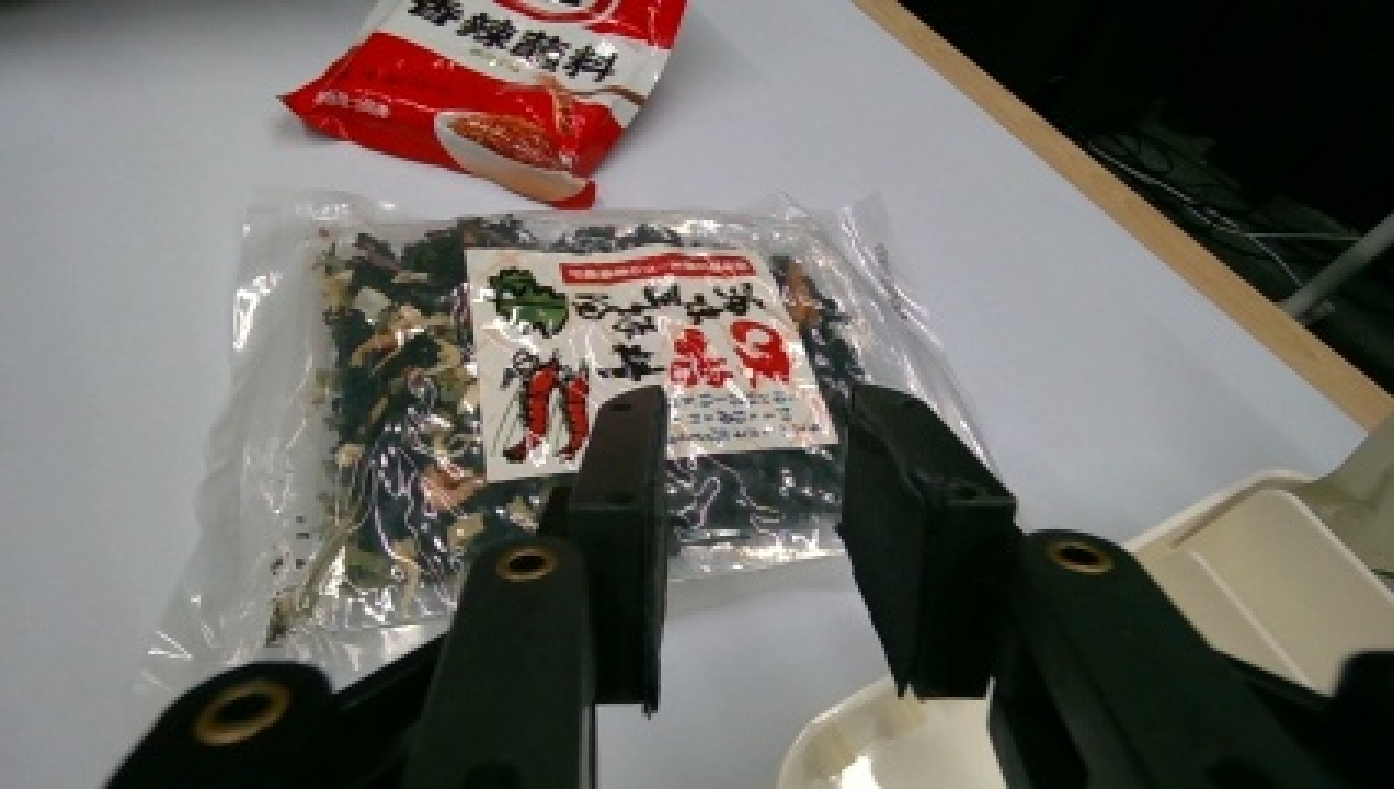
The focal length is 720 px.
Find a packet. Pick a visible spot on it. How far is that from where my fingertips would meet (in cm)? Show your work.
Where the fingertips would meet: at (752, 436), depth ~ 11.2 cm
Packet: at (494, 90), depth ~ 34.7 cm
Forward = object depth - fingertip depth = 34.7 - 11.2 = 23.5 cm
Right of the fingertips ~ -10.7 cm
Down from the fingertips ~ -15.5 cm
Distance = sqrt(forward**2 + right**2 + down**2) = sqrt(23.5**2 + (-10.7)**2 + (-15.5)**2) = 30.1 cm
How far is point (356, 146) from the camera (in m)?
0.33
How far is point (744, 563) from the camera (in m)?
0.23
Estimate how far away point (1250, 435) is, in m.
0.32
